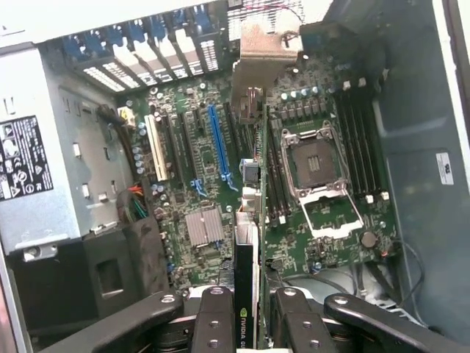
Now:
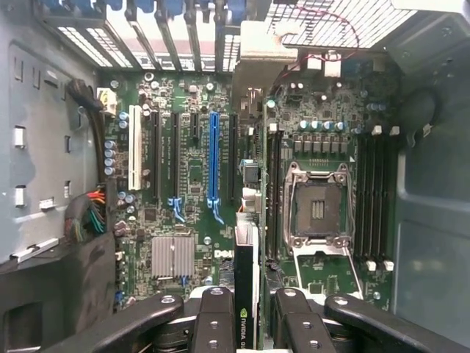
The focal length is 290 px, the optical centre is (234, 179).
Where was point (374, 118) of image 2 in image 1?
[343, 77]
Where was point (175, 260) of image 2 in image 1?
[207, 229]
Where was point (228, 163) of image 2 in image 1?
[231, 143]
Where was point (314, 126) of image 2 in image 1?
[294, 95]
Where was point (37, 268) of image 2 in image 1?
[108, 235]
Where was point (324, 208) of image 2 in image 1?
[319, 161]
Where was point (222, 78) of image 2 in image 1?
[211, 76]
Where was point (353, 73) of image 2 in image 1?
[316, 44]
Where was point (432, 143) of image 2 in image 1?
[392, 83]
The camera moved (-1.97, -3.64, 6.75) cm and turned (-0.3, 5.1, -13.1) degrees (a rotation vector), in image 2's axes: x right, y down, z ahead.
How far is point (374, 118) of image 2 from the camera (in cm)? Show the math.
Match in image 1: (343, 77)
Lens distortion: small
With the camera's turn undone = (343, 77) rotated by (0.3, -5.1, 13.1) degrees = (334, 102)
Shift in x = 334 - 374 = -40 px
Pixels from centre = 334 - 234 = 100 px
Depth = (focal length * move right - pixels from centre * move ahead) / shift = (290 * (-1.97) - 100 * 6.75) / (-40) = (-571.3 - 675) / (-40) = -1246.3 / (-40) = 31.2 cm
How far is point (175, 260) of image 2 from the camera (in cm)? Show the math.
Match in image 1: (207, 229)
Lens distortion: small
With the camera's turn undone = (207, 229) rotated by (0.3, -5.1, 13.1) degrees = (170, 218)
Shift in y = 218 - 260 = -42 px
Pixels from centre = 218 - 179 = 39 px
Depth = (focal length * move down - pixels from centre * move ahead) / shift = (290 * (-3.64) - 39 * 6.75) / (-42) = (-1055.6 - 263.25) / (-42) = -1318.85 / (-42) = 31.4 cm
